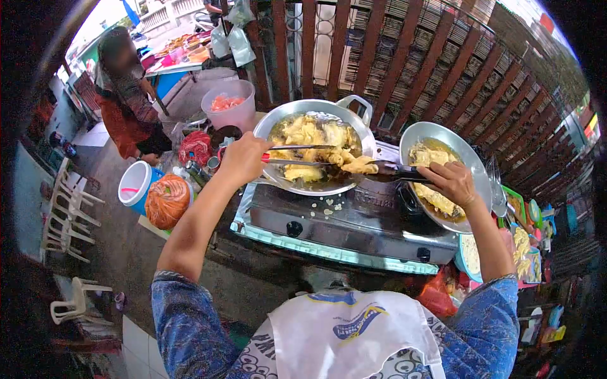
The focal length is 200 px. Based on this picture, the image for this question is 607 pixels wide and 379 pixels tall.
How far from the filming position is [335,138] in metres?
0.538

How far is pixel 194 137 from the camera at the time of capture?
36.02 inches

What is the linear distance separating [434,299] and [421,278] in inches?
4.43

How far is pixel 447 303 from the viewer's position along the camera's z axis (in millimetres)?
533

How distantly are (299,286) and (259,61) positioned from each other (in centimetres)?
150.8

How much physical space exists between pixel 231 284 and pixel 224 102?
116.6cm

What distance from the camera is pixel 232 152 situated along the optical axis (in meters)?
0.309

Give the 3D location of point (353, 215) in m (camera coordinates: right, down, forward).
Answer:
(0.117, 0.053, 0.528)

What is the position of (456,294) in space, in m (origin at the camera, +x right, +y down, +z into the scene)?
(0.583, 0.390, 0.539)

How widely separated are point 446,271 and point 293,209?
2.008 feet

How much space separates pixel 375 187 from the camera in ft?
1.851

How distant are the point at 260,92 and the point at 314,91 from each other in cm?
38.9

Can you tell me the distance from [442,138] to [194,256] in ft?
2.554

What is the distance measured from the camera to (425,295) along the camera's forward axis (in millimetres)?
595

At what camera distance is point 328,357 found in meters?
0.156

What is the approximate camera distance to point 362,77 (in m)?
1.054

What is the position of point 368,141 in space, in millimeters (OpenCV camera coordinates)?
(162, -158, 520)

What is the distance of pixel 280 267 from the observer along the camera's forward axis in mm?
1202
